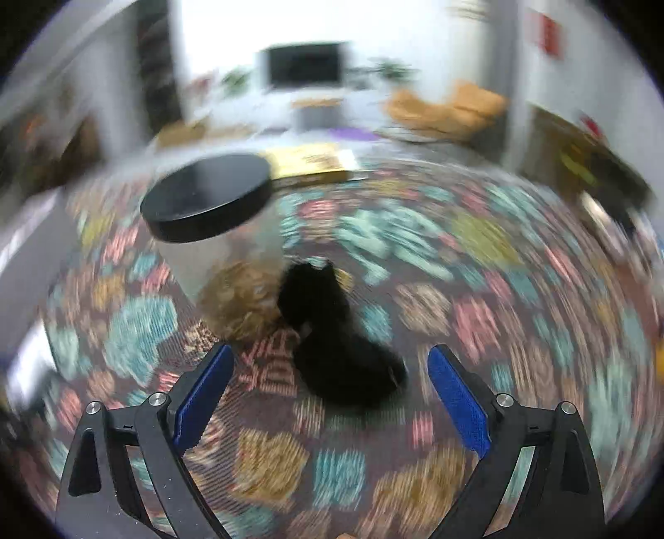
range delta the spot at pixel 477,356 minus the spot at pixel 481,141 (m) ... -1.57
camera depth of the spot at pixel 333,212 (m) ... 0.30
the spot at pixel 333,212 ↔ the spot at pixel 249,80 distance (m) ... 2.76
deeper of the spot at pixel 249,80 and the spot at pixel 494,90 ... spot at pixel 249,80
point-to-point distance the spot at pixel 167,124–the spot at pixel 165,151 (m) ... 0.54
